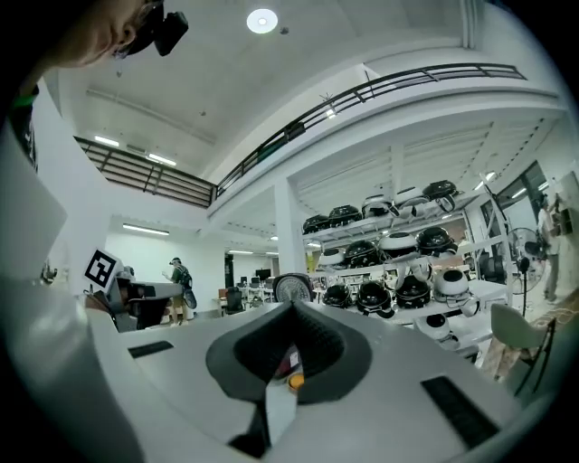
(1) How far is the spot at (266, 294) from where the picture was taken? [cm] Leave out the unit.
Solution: 608.5
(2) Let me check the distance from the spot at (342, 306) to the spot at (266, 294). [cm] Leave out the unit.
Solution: 545.3
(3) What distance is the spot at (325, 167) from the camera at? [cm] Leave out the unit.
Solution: 155.8
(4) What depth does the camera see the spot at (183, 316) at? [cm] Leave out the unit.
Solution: 242.4
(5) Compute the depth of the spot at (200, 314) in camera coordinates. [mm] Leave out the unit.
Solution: 3441
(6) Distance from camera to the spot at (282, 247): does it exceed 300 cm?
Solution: no
